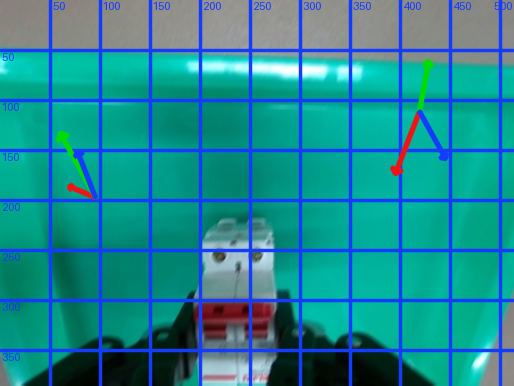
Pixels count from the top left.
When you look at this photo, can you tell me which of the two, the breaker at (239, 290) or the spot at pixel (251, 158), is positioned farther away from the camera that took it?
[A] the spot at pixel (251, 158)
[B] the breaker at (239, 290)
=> [A] the spot at pixel (251, 158)
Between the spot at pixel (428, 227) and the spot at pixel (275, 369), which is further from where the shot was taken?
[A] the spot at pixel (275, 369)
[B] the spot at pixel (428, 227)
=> [B] the spot at pixel (428, 227)
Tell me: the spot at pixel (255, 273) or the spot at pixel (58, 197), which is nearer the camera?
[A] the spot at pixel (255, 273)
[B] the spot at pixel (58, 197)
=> [A] the spot at pixel (255, 273)
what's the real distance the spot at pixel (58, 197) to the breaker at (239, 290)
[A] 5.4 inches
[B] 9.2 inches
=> [A] 5.4 inches
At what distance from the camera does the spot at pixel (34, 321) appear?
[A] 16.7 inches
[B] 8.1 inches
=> [B] 8.1 inches
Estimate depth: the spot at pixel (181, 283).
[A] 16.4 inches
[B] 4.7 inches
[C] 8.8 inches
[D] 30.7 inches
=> [C] 8.8 inches
